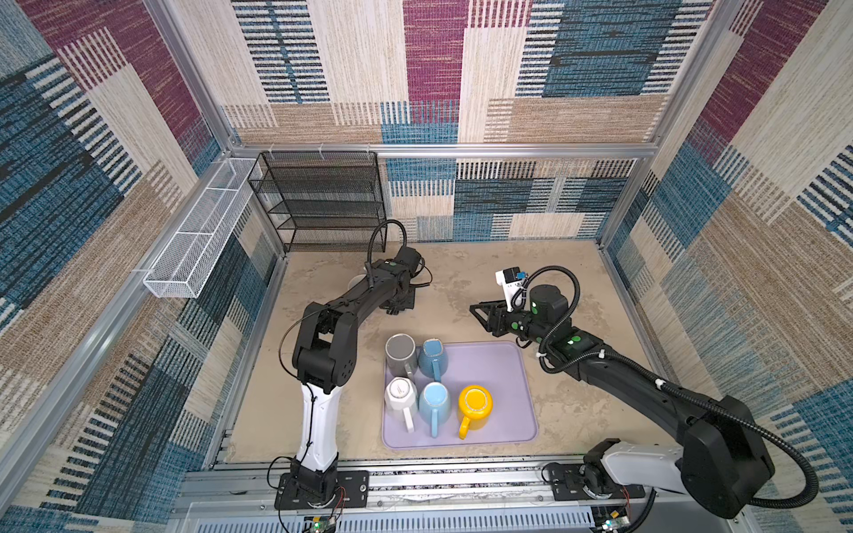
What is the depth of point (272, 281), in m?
1.20
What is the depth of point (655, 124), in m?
0.93
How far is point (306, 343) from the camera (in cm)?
56.6
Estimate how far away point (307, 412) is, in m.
0.60
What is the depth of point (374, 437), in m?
0.82
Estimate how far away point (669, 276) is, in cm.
94.4
